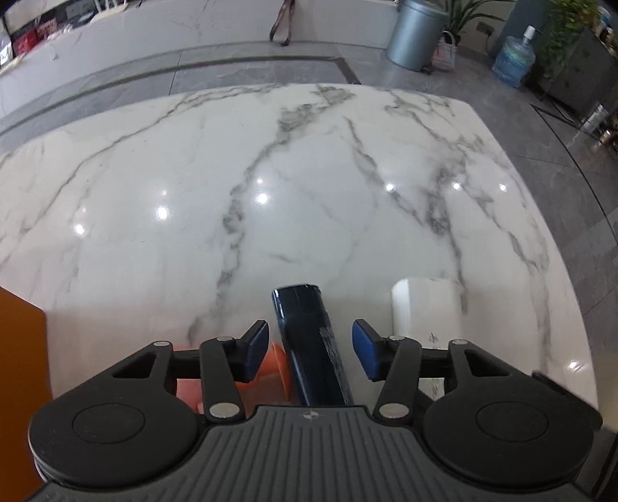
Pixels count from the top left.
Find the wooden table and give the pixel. I'd need a view that shows the wooden table, and this one doesn't.
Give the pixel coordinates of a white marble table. (309, 192)
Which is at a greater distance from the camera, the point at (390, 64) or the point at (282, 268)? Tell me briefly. I think the point at (390, 64).
